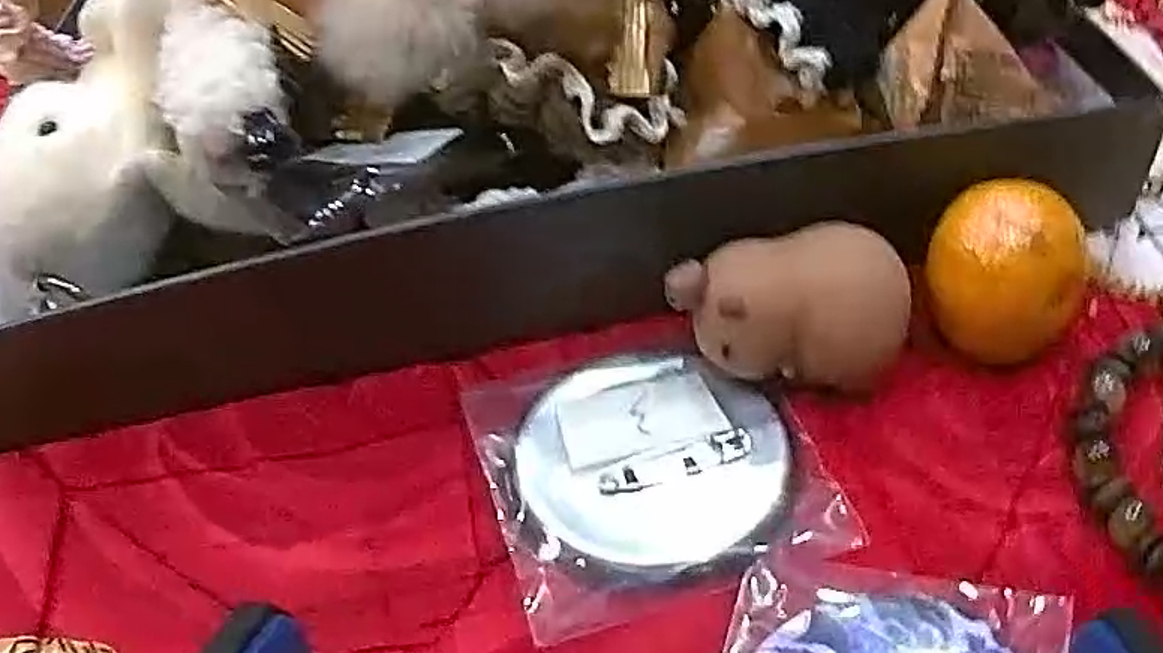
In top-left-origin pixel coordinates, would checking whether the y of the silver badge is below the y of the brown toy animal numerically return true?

no

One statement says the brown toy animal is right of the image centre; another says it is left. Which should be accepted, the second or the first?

the first

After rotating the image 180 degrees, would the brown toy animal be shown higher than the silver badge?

no

